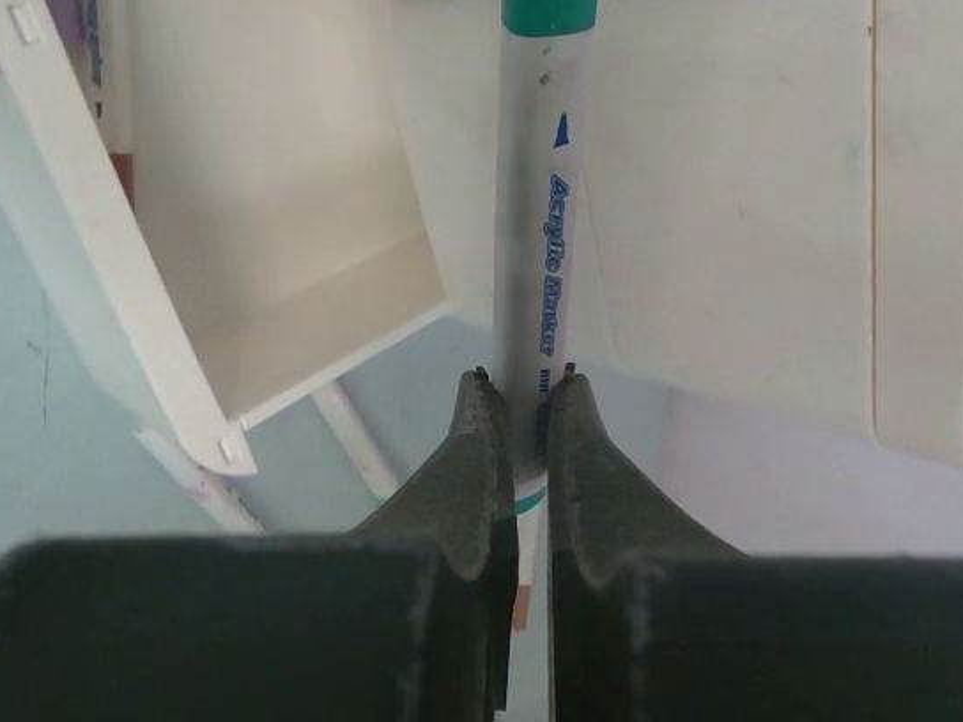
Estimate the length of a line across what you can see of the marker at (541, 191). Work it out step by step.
True size ≈ 1.1 cm
Opposite edges: (496, 190), (576, 192)
Apparent size = sqrt((576 - 496)^2 + (192 - 190)^2) = 80 px
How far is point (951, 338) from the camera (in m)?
0.157
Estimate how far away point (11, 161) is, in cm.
21.3
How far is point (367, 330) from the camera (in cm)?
26.6
